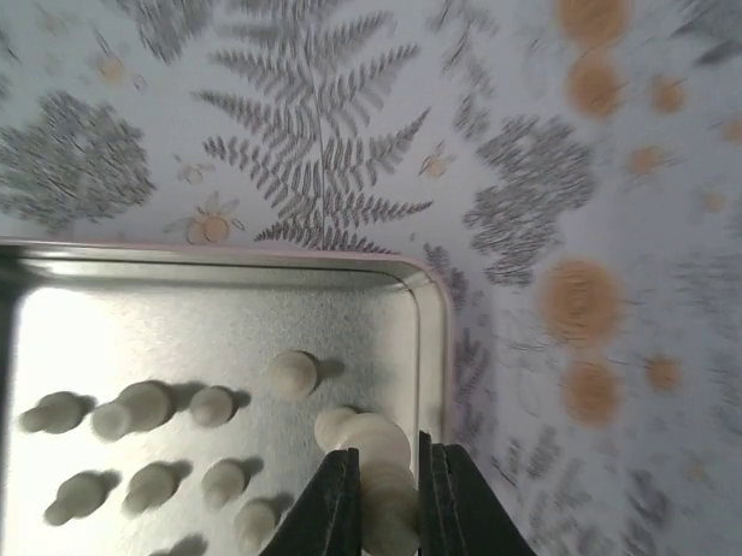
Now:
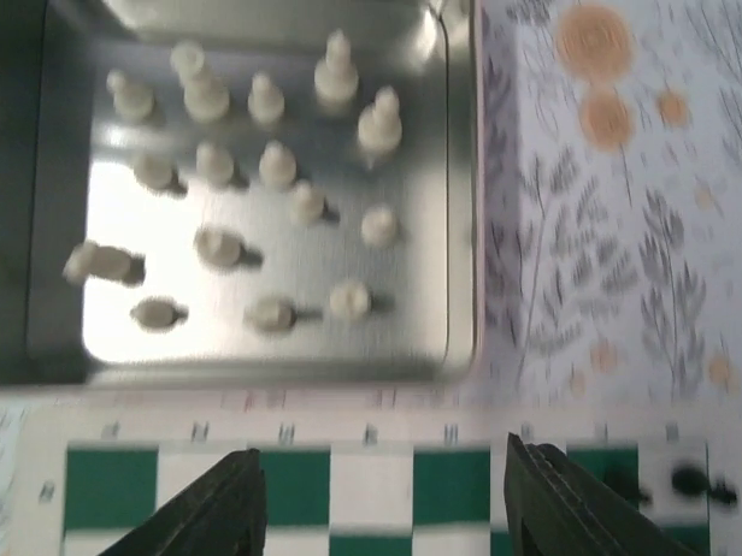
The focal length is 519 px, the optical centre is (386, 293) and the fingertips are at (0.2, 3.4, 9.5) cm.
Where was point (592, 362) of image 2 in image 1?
out of view
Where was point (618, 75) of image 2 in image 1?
[605, 339]
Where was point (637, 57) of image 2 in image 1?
[626, 318]
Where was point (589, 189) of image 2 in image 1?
[571, 471]
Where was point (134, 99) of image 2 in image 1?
[56, 423]
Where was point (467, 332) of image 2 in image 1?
out of view
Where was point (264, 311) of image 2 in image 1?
out of view
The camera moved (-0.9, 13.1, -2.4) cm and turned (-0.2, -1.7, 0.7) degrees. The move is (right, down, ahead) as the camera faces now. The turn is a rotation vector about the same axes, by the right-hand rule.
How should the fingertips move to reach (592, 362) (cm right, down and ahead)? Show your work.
Match in image 1: out of view, so can't triangulate
Estimated depth ~ 25.0 cm
Right of the camera = (x - centre x) * depth / focal length = (592 - 386) * 25.0 / 519 = 9.9 cm
Down from the camera = (y - centre y) * depth / focal length = (362 - 293) * 25.0 / 519 = 3.3 cm
From the fingertips = (right, down, depth) - fingertips = (9.9, 3.3, 25.0) - (0.2, 3.4, 9.5) = (9.7, -0.1, 15.5) cm
Is that point where the fingertips would close? no
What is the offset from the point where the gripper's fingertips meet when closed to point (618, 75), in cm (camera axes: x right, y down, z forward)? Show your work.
Match in image 1: (605, 339)
Lens distortion: small
With the camera's turn undone = (605, 339) rotated by (0.2, 1.7, -0.7) degrees = (624, 335)
Shift in y = 335 - 75 = 260 px
Pixels from centre = 335 - 293 = 42 px
Depth = (focal length * move down - pixels from centre * move ahead) / shift = (519 * 13.1 - 42 * (-2.4)) / 260 = (6798.9 - (-100.8)) / 260 = 6899.7 / 260 = 26.5 cm
Right of the camera ~ 12.0 cm
Down from the camera ~ -11.3 cm
From the fingertips = (right, down, depth) - fingertips = (12.0, -11.3, 26.5) - (0.2, 3.4, 9.5) = (11.8, -14.7, 17.0) cm
Is that point where the fingertips would close? no
